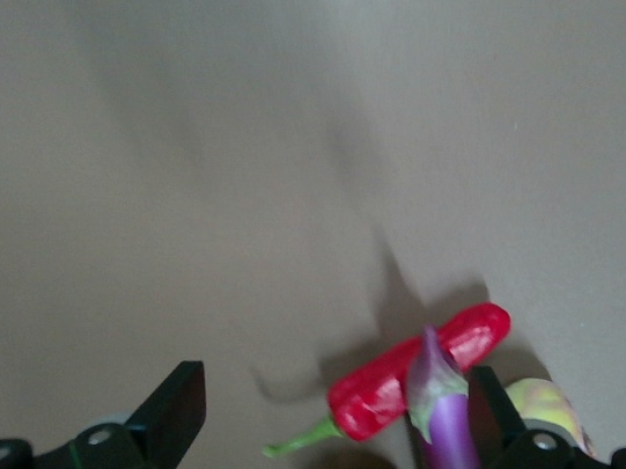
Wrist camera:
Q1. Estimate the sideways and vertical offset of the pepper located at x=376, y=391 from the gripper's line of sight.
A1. Right: 1.7 cm and down: 5.5 cm.

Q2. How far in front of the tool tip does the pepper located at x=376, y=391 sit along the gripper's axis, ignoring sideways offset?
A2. 11.4 cm.

